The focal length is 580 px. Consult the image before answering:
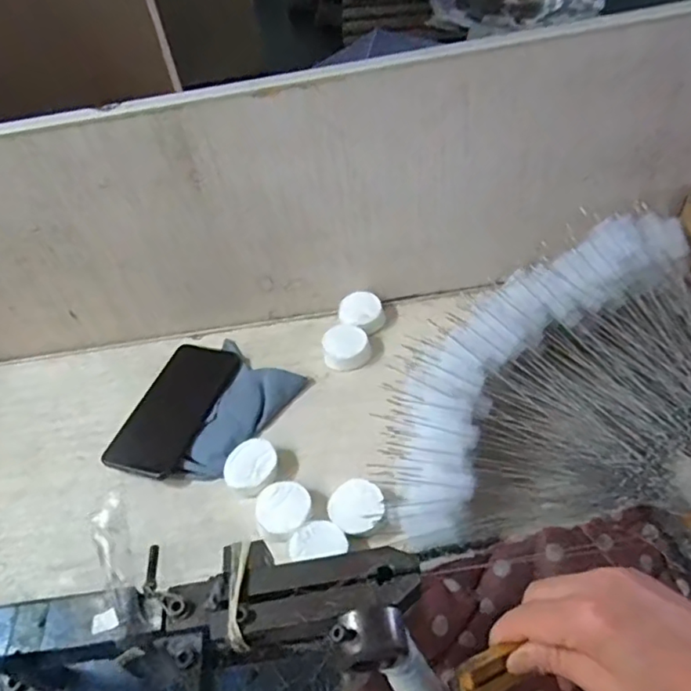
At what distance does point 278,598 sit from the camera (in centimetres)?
32.3

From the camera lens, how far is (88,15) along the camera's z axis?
3.950 feet

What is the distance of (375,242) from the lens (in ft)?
2.079

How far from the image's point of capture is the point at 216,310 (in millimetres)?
665

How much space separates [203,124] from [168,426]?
0.952 feet

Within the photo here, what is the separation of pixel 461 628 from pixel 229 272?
0.414 m

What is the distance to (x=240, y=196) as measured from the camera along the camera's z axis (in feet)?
1.862

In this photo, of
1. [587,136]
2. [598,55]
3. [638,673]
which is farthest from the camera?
[587,136]

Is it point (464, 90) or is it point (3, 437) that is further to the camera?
point (3, 437)

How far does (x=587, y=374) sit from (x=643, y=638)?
0.301 m

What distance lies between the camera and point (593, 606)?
0.963 ft

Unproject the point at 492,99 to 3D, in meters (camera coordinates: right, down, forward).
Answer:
(0.134, -0.224, 0.533)

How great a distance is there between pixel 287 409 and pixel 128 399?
0.568ft

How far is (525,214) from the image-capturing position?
62.3cm

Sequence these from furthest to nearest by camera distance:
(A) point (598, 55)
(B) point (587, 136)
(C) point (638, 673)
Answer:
1. (B) point (587, 136)
2. (A) point (598, 55)
3. (C) point (638, 673)

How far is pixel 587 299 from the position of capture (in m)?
0.555

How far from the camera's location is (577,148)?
0.577 meters

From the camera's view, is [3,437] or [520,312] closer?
[520,312]

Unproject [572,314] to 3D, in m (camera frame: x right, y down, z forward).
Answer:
(0.216, -0.029, 0.555)

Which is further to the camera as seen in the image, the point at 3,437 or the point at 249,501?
the point at 3,437

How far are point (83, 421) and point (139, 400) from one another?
0.062m

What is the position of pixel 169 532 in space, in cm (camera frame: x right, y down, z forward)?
(-15.8, 16.8, 52.5)

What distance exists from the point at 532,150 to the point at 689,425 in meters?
0.300
